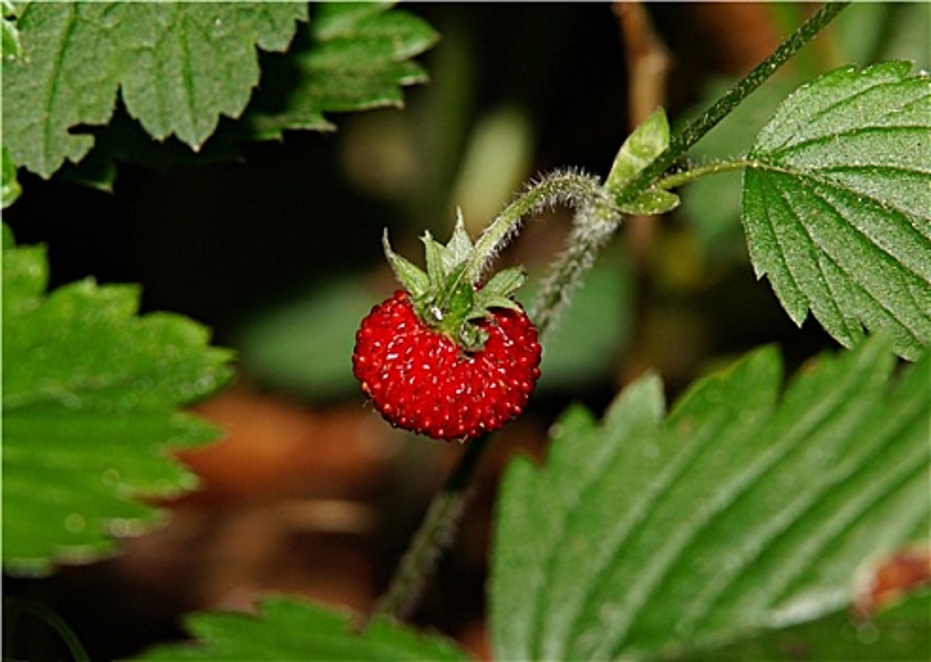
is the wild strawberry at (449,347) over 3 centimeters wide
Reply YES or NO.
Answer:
NO.
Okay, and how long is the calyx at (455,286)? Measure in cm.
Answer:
1.0 centimeters.
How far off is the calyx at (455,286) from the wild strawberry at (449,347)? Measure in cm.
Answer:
0.5 centimeters.
